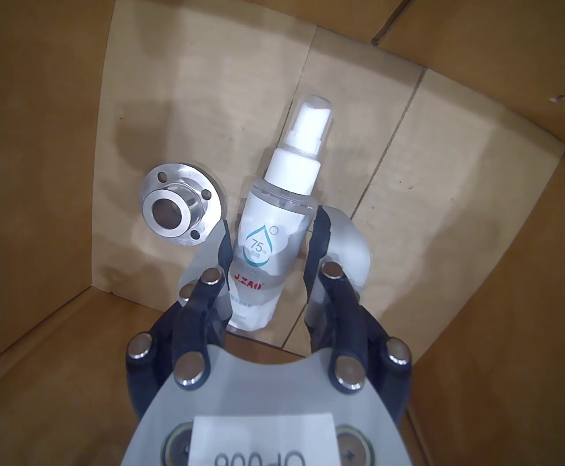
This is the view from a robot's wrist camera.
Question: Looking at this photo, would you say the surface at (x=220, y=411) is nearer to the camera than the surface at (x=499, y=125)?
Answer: Yep

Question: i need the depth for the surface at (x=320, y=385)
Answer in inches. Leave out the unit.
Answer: 2.2

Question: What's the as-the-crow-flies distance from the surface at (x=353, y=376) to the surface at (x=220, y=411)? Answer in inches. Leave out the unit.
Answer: 1.4

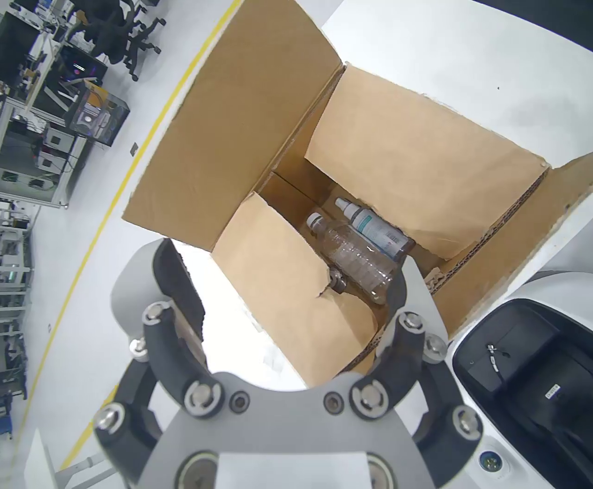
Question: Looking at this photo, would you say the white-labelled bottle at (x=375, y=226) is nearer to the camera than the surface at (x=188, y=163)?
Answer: Nope

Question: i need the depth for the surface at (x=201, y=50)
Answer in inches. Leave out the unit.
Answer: 69.4

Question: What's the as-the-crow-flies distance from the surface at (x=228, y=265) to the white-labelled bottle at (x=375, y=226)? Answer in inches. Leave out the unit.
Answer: 9.4

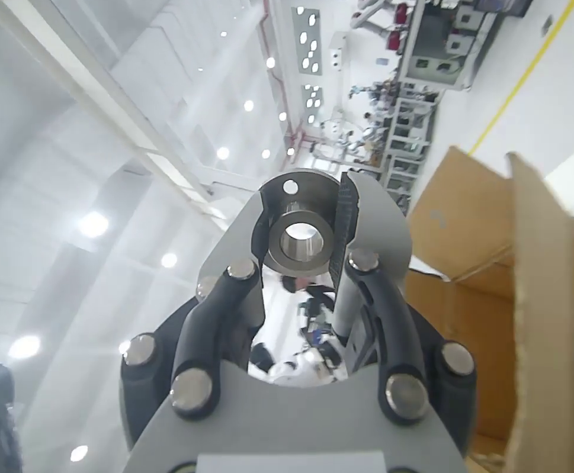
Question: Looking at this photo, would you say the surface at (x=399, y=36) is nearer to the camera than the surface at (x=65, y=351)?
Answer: Yep

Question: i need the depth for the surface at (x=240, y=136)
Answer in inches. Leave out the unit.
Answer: 241.1

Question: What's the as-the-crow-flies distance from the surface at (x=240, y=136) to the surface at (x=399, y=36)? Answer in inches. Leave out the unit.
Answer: 148.9

